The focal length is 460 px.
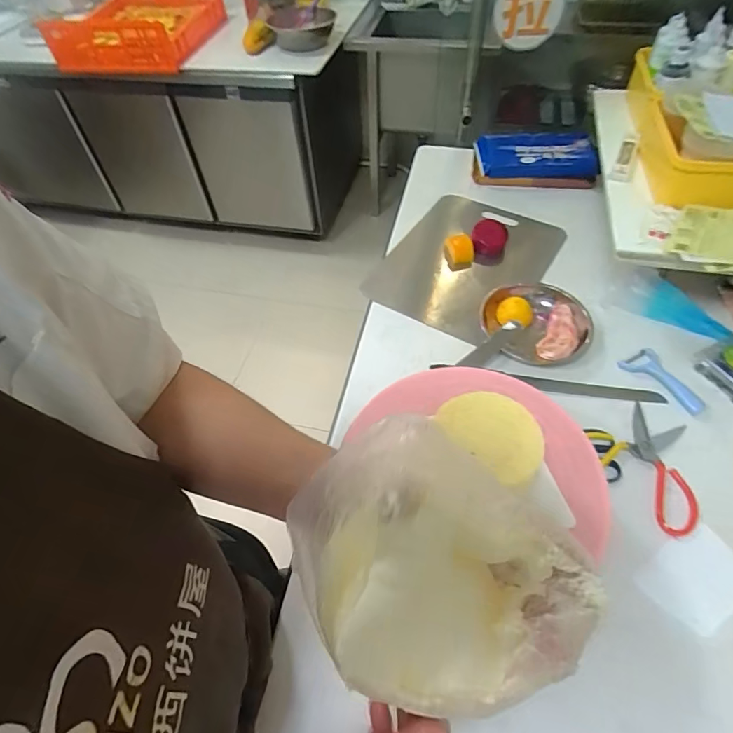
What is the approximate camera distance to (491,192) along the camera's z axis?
1116 millimetres

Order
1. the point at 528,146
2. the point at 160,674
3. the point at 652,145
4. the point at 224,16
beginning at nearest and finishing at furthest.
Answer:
the point at 160,674 < the point at 652,145 < the point at 528,146 < the point at 224,16

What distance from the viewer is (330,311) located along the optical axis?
6.808 ft

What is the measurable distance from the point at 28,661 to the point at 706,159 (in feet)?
3.23

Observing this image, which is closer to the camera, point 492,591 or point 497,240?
point 492,591

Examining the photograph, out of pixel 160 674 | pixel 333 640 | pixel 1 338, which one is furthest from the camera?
pixel 160 674

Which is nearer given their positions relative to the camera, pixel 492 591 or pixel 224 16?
pixel 492 591

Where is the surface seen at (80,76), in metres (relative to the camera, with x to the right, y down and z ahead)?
(-1.261, -1.280, 2.025)

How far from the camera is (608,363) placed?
777 mm

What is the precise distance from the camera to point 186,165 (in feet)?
7.04

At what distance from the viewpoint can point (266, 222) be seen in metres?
2.32

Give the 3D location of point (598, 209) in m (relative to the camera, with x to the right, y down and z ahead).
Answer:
(0.532, -0.360, 1.049)

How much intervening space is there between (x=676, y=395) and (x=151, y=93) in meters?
2.21

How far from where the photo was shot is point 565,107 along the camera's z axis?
225.2cm

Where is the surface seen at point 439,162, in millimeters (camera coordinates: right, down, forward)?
(176, -490, 1104)

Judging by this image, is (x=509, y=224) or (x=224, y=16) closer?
(x=509, y=224)

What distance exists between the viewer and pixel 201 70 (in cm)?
180.2

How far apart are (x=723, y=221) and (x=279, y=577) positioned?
3.001 ft

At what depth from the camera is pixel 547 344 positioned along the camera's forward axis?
789 millimetres

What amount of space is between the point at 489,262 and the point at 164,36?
165.7 centimetres

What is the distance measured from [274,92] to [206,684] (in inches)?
76.90

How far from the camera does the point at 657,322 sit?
0.82 m

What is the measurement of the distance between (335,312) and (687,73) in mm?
1454
